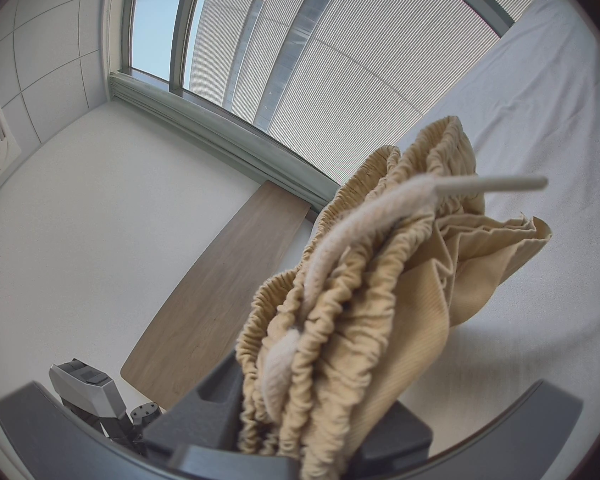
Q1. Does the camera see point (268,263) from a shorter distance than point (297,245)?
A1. Yes.

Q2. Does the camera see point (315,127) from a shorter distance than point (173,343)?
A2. No.

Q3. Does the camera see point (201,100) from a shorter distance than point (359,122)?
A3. No.

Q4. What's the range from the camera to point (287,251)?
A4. About 1.16 meters.

